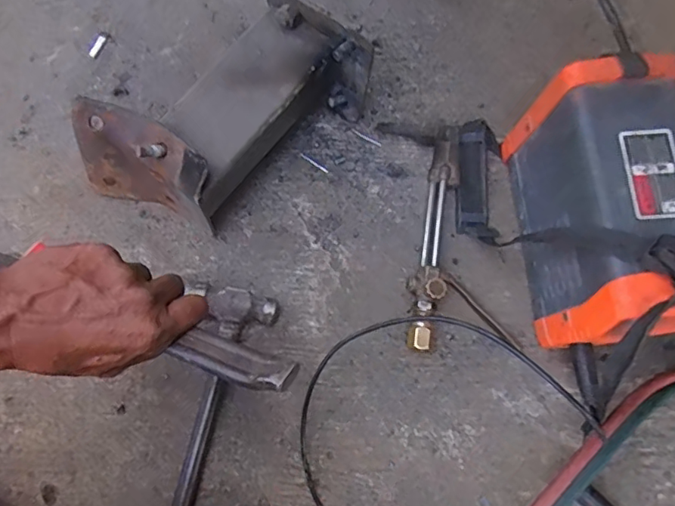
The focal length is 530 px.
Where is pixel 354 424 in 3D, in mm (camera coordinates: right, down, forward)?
(17, 188, 572)

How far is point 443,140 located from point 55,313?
48.1cm

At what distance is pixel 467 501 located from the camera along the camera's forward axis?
554 mm

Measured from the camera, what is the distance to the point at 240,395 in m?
0.568

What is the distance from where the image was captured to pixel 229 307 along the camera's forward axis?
562 mm

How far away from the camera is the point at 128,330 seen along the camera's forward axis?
31.7 cm

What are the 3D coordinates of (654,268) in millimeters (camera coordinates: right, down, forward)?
(253, 14, 454)

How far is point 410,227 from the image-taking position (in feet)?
2.097

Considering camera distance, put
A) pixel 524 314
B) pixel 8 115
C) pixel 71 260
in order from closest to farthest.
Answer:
pixel 71 260
pixel 524 314
pixel 8 115

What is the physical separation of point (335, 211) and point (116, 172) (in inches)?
10.17

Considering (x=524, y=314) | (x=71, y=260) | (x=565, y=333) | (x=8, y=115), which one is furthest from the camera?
(x=8, y=115)

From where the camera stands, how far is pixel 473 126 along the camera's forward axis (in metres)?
0.666

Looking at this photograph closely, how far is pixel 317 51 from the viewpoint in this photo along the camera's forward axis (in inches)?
23.28

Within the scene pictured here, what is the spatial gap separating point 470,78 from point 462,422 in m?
0.424

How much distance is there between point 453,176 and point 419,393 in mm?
253

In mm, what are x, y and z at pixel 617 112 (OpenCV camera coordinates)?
(244, -122, 504)

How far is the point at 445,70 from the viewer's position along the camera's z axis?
705 mm

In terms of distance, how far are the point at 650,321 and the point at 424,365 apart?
222mm

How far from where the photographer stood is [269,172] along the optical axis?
2.132ft

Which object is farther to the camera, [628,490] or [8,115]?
[8,115]

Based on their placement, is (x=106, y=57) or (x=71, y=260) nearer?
(x=71, y=260)

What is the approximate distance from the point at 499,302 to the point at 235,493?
1.184 feet

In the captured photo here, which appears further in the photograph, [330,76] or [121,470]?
[330,76]
